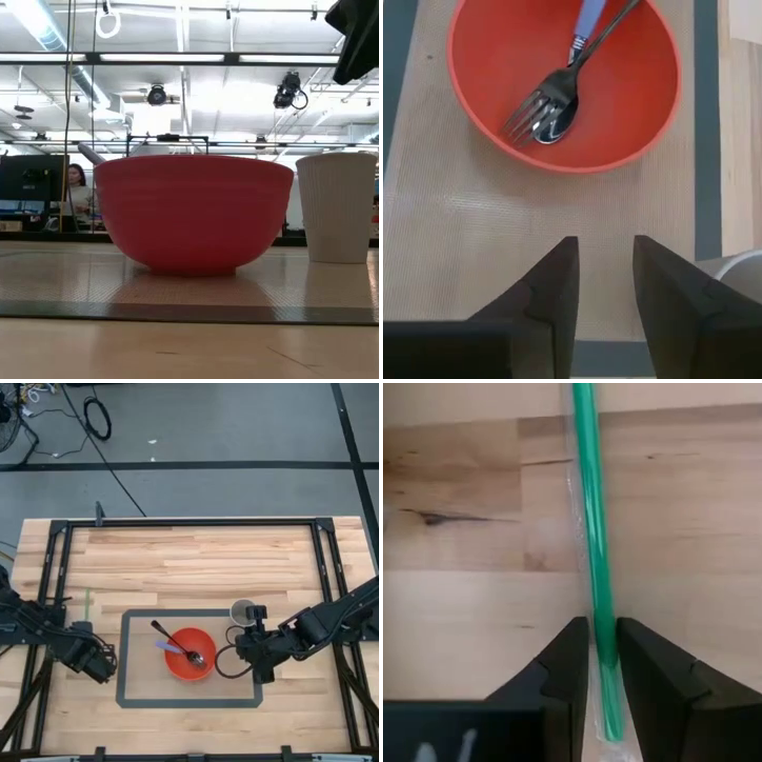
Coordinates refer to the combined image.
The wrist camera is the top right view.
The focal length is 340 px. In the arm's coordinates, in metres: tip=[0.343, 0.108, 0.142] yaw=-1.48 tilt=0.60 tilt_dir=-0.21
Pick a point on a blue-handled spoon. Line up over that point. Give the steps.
Blue-handled spoon: at (588, 21)
Where the gripper would land: (551, 257)
Error right in the image ≈ 0.017 m
Error up in the image ≈ 0.161 m
Image right, in the arm's axes = (cos(yaw), sin(yaw)) = (cos(-1.48), sin(-1.48)) = (0.091, -0.996)
Image up, in the arm's axes = (-sin(yaw), cos(yaw)) = (0.996, 0.091)
Move = error right · image right + error up · image up = 0.017 · (0.091, -0.996) + 0.161 · (0.996, 0.091) = (0.162, -0.002) m
Target = tip + move = (0.343, 0.108) + (0.162, -0.002) = (0.505, 0.106) m
Length of the move = √(0.162² + (-0.002)²) = 0.162 m
Lined up before moving (within 0.02 m)? 0.162 ≥ 0.02, so no
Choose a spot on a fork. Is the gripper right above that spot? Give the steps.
Fork: at (543, 105)
Where the gripper would land: (551, 257)
Error right in the image ≈ -0.011 m
Error up in the image ≈ 0.107 m
Image right, in the arm's axes = (cos(yaw), sin(yaw)) = (cos(-1.48), sin(-1.48)) = (0.091, -0.996)
Image up, in the arm's axes = (-sin(yaw), cos(yaw)) = (0.996, 0.091)
Move = error right · image right + error up · image up = -0.011 · (0.091, -0.996) + 0.107 · (0.996, 0.091) = (0.106, 0.021) m
Target = tip + move = (0.343, 0.108) + (0.106, 0.021) = (0.449, 0.129) m
Length of the move = √(0.106² + 0.021²) = 0.108 m
Lined up (within 0.02 m)? 0.108 ≥ 0.02, so no
